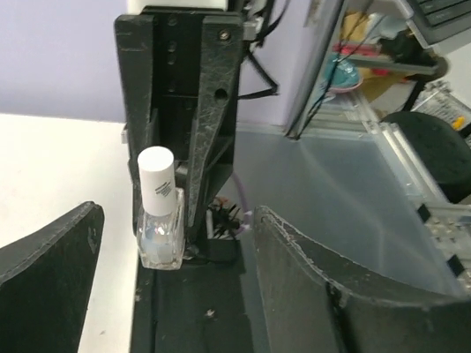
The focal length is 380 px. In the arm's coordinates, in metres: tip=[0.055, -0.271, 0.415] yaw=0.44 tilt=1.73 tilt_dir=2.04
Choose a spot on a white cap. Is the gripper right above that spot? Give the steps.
White cap: pixel (155, 160)
Where the gripper would land: below the picture
Offset right in the picture ≈ -0.010 m
Offset up in the picture ≈ 0.024 m
Picture right, in the arm's axes = (cos(yaw), sin(yaw)) = (cos(0.44), sin(0.44)) = (0.905, 0.426)
Picture up, in the arm's axes = (-sin(yaw), cos(yaw)) = (-0.426, 0.905)
Move = offset right × picture right + offset up × picture up = -0.010 × (0.905, 0.426) + 0.024 × (-0.426, 0.905) = (-0.019, 0.017) m
Target = tip + move = (0.055, -0.271) + (-0.019, 0.017) = (0.036, -0.254) m
Distance to move = √((-0.019)² + 0.017²) = 0.025 m
Lined up (within 0.02 m)? 0.025 ≥ 0.02, so no
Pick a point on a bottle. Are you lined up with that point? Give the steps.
Bottle: pixel (160, 236)
Where the gripper would land: below the picture
Offset right in the picture ≈ -0.004 m
Offset up in the picture ≈ 0.016 m
Picture right, in the arm's axes = (cos(yaw), sin(yaw)) = (cos(0.44), sin(0.44)) = (0.905, 0.426)
Picture up, in the arm's axes = (-sin(yaw), cos(yaw)) = (-0.426, 0.905)
Move = offset right × picture right + offset up × picture up = -0.004 × (0.905, 0.426) + 0.016 × (-0.426, 0.905) = (-0.010, 0.013) m
Target = tip + move = (0.055, -0.271) + (-0.010, 0.013) = (0.045, -0.258) m
Distance to move = √((-0.010)² + 0.013²) = 0.016 m
Lined up (within 0.02 m)? 0.016 < 0.02, so yes
